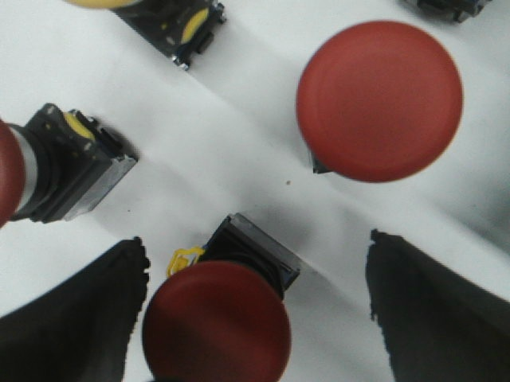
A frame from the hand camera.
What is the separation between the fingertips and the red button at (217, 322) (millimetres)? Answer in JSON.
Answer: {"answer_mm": 20}
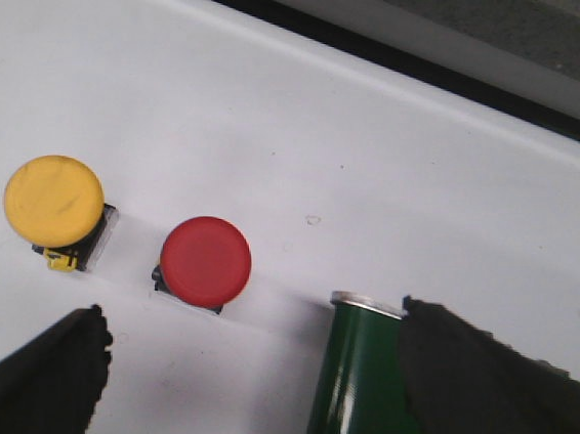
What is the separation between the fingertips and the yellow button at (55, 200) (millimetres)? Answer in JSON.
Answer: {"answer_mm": 128}
